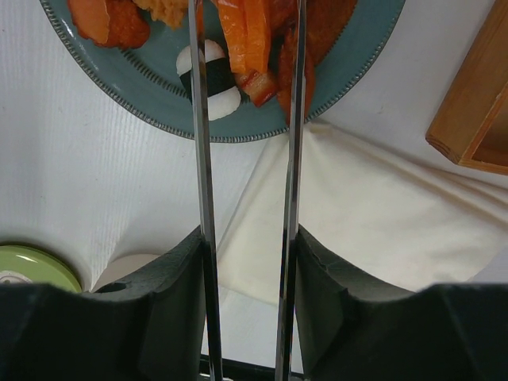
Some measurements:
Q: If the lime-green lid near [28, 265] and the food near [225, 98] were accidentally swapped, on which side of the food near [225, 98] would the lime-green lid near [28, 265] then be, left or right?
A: right
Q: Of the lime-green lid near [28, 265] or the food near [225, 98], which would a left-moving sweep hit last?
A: the lime-green lid
